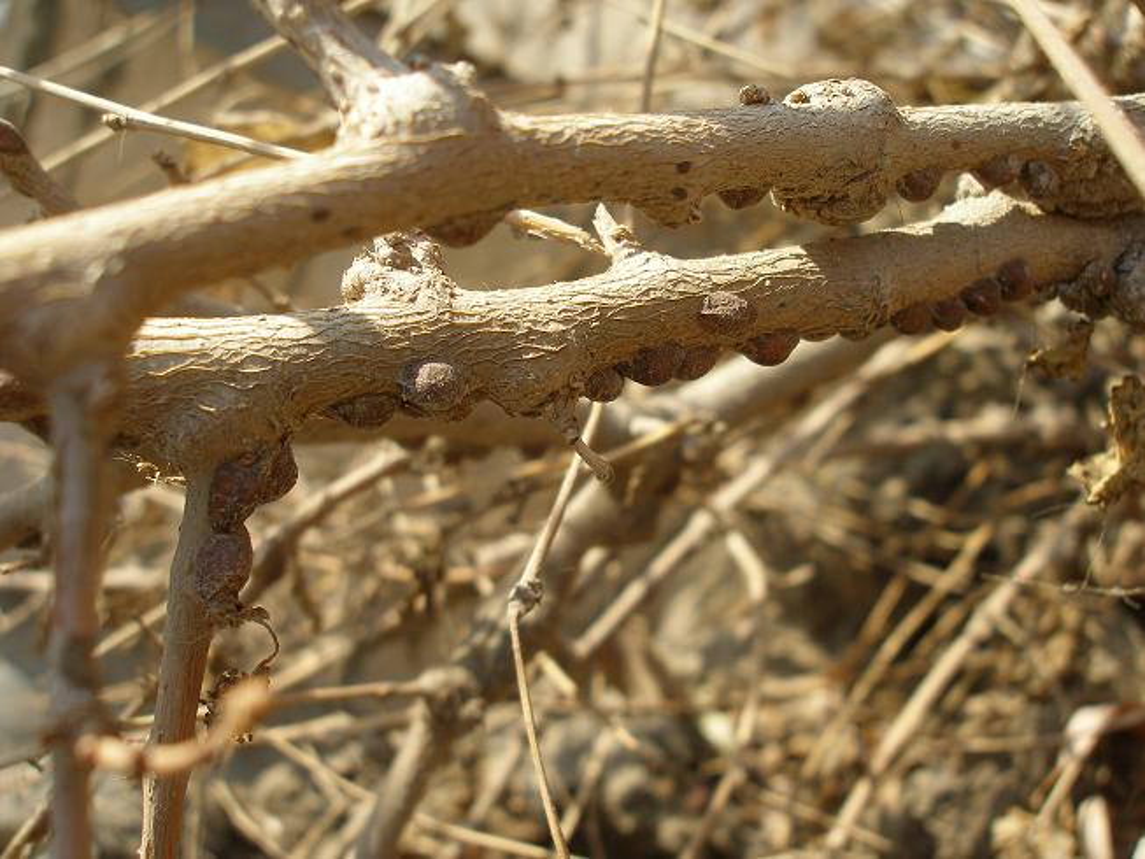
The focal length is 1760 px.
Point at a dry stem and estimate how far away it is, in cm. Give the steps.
Location: (565, 326)
Endpoints: (127, 405), (1135, 230)
Apparent size = √((1135 - 127)² + (405 - 230)²) = 1023 px
Physical size ≈ 8.0 cm
Depth = focal length × physical size / apparent size = 1760 × 8.0 / 1023 = 13.8 cm
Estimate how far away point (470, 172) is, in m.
0.120
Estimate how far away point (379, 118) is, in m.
0.117
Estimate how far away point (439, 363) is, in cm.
13.4
